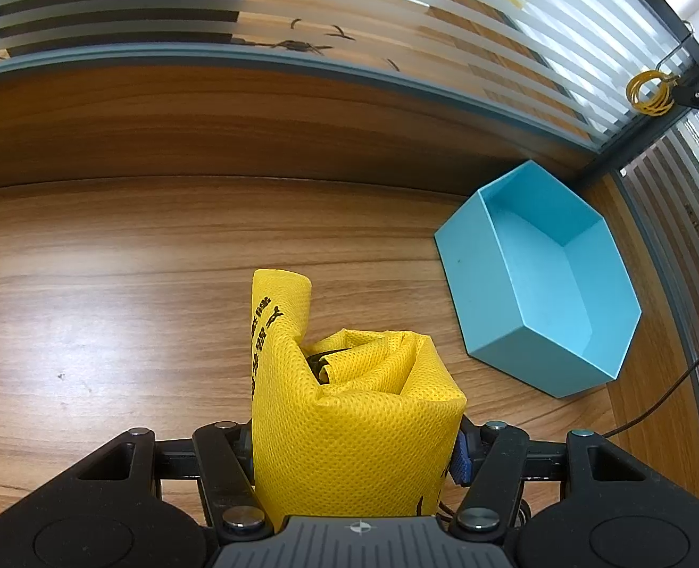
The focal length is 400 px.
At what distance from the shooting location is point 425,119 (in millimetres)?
354

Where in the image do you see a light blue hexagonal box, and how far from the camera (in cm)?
(537, 280), 46.3 cm

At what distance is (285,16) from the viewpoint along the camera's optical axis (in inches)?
9.54

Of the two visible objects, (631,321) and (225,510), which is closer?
(225,510)

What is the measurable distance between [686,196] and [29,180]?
0.73 meters

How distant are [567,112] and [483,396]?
32.4 centimetres

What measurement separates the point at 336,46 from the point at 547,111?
0.24 metres

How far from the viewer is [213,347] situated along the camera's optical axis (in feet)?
1.01

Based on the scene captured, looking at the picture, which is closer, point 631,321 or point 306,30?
point 306,30

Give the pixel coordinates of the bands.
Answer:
(646, 93)

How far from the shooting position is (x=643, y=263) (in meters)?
0.40

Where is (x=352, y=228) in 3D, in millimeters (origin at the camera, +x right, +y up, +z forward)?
(3, 57, 406)

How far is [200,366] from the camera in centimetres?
29.5

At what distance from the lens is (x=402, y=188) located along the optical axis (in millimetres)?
455

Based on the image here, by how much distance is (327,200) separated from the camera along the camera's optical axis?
1.346 ft

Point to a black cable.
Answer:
[695, 365]

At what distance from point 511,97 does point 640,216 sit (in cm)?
23.6

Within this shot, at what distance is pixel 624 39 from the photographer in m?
0.26

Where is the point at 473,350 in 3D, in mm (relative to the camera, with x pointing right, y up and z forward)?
(121, -64, 374)

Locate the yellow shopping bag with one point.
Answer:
(351, 428)

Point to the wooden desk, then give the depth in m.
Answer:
(85, 306), 0.280 m

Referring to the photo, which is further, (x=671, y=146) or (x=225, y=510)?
(x=671, y=146)
